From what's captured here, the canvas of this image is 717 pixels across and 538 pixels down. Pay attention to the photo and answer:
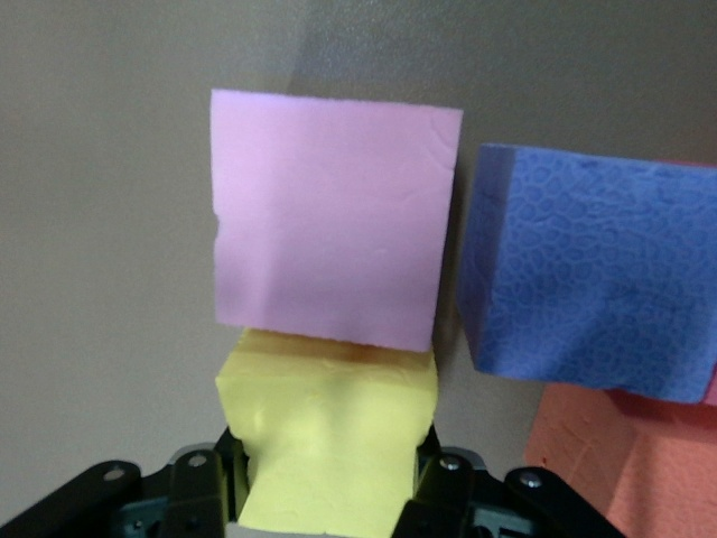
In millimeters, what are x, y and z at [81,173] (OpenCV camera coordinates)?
(-113, -41, 173)

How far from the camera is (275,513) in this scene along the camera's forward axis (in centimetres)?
13.4

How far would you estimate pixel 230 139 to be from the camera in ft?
0.35

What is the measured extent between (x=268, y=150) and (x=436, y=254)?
4.9 centimetres

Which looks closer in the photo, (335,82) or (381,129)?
(381,129)

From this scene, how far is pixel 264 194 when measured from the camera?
109 millimetres

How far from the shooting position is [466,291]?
0.14 meters

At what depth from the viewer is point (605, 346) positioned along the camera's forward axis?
10.9 centimetres

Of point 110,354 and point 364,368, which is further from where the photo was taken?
point 110,354

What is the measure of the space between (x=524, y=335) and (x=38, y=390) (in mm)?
225

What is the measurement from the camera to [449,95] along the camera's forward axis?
0.491ft

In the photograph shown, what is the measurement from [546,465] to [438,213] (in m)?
0.12

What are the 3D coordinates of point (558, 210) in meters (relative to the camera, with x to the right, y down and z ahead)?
(0.046, -0.015, 0.101)

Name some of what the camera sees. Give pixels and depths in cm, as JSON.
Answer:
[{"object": "purple cube", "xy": [593, 275], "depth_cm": 10.5}]

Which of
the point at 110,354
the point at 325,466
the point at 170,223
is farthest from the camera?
the point at 110,354

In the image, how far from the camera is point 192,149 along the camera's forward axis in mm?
166

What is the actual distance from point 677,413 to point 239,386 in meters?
0.12

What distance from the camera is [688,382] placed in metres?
0.11
